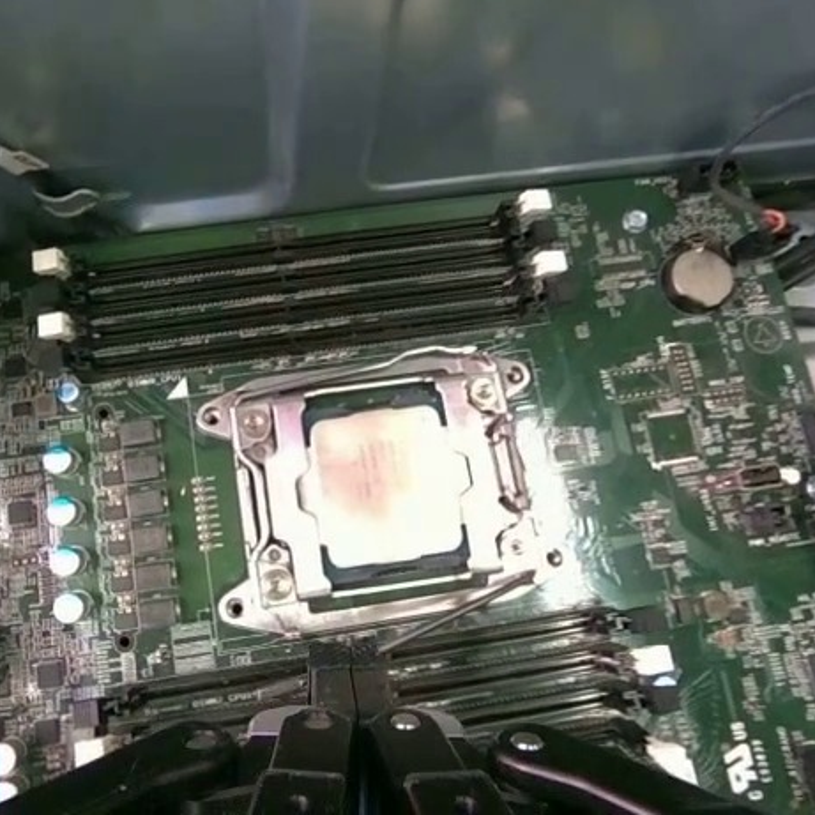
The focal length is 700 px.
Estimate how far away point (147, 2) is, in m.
0.141
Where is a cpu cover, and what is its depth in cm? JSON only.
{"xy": [269, 506], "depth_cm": 20.2}
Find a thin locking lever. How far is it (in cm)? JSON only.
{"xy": [458, 609], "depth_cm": 20.0}
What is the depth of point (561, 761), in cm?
10.1
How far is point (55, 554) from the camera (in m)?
0.193
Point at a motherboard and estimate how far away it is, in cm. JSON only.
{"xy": [662, 446], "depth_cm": 21.5}
